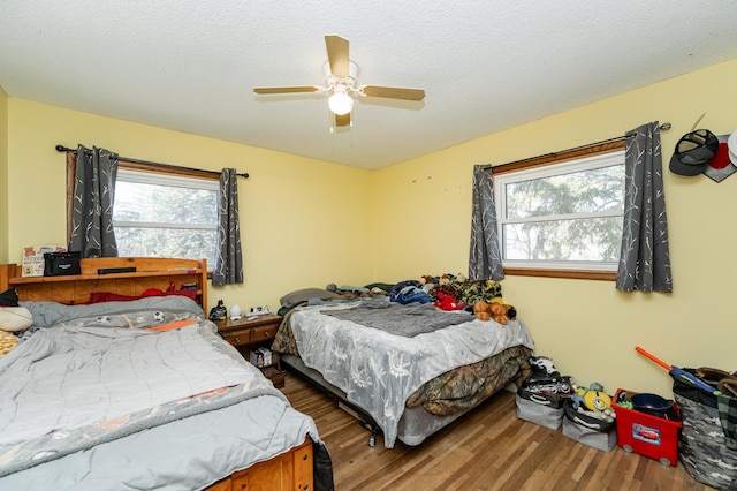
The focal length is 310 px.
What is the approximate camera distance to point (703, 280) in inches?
80.0

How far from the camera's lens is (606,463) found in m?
1.88

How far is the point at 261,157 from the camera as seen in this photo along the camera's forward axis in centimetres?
354

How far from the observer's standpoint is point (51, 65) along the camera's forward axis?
76.2 inches

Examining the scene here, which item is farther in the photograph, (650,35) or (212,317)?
(212,317)

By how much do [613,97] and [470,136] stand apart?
1181 millimetres

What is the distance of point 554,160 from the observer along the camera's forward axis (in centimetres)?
271

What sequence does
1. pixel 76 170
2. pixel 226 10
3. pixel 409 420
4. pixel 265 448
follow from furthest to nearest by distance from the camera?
pixel 76 170, pixel 409 420, pixel 226 10, pixel 265 448

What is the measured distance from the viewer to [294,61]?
6.25 feet

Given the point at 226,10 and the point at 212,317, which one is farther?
the point at 212,317

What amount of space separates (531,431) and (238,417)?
212cm

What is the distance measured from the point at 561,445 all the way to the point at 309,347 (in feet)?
6.45

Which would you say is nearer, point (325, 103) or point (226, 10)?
point (226, 10)

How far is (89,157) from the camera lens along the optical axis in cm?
252

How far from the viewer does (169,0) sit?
144 cm

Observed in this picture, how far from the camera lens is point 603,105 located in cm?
244

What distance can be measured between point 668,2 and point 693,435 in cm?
232

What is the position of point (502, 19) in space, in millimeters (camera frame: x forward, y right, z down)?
(1579, 693, -1169)

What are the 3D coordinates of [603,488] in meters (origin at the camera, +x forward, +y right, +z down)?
(1.70, 1.31, 1.35)

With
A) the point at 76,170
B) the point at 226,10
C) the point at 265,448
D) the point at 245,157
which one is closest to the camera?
the point at 265,448

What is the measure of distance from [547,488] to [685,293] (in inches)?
63.3

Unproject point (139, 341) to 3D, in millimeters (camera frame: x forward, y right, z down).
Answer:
(1927, -1441, 606)

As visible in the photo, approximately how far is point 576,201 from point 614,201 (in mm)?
263
